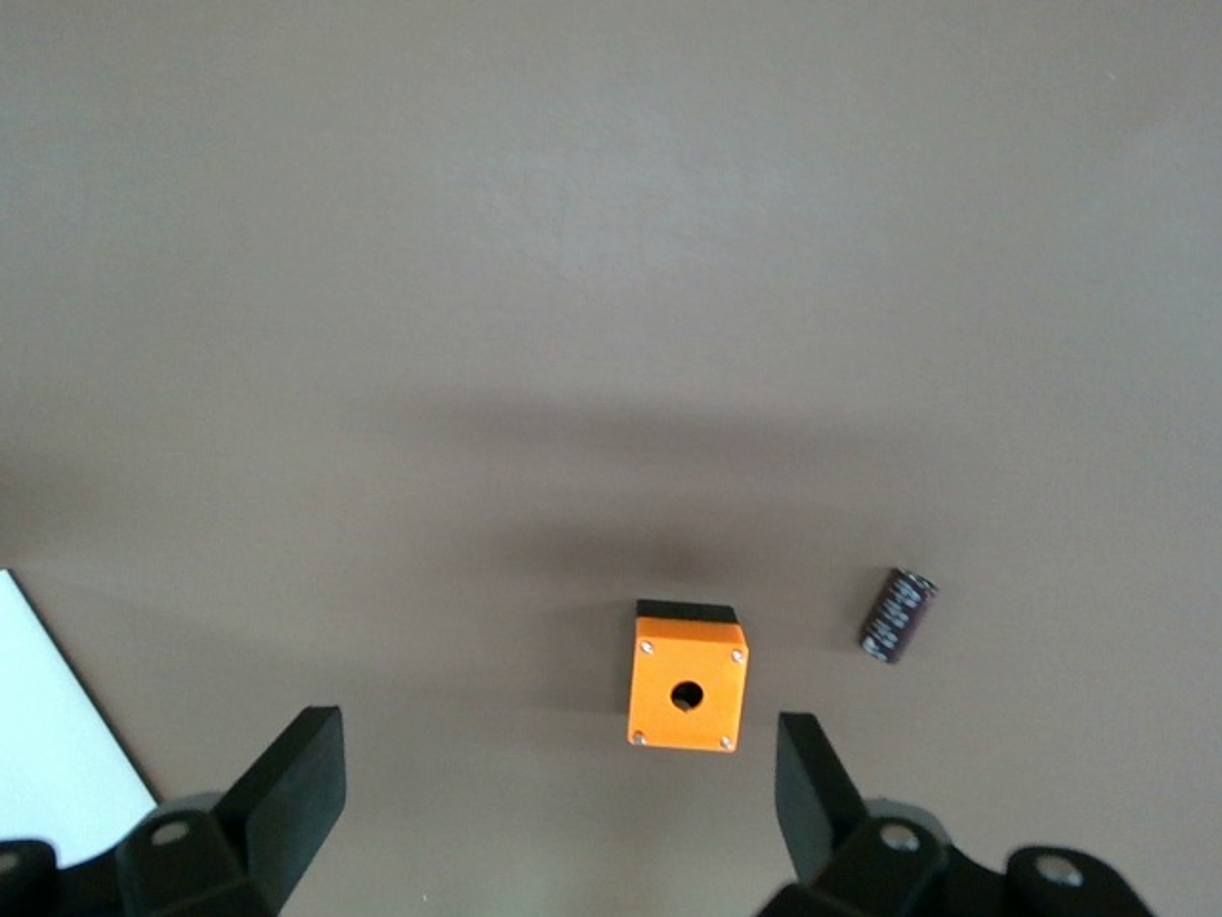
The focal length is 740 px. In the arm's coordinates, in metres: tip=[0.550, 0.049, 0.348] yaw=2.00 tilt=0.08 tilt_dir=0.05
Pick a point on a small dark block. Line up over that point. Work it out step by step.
Small dark block: at (896, 612)
Going straight down, the gripper lands at: (609, 452)
Offset right in the image ~ 0.194 m
Offset up in the image ~ -0.109 m
Image right, in the arm's axes = (cos(yaw), sin(yaw)) = (cos(2.00), sin(2.00)) = (-0.416, 0.909)
Image up, in the arm's axes = (-sin(yaw), cos(yaw)) = (-0.909, -0.416)
Move = offset right * image right + offset up * image up = 0.194 * (-0.416, 0.909) + (-0.109) * (-0.909, -0.416) = (0.018, 0.222) m
Target = tip + move = (0.550, 0.049) + (0.018, 0.222) = (0.568, 0.271) m
Length of the move = sqrt(0.018**2 + 0.222**2) = 0.223 m
Lined up to begin with (within 0.02 m)? 0.223 >= 0.02, so no
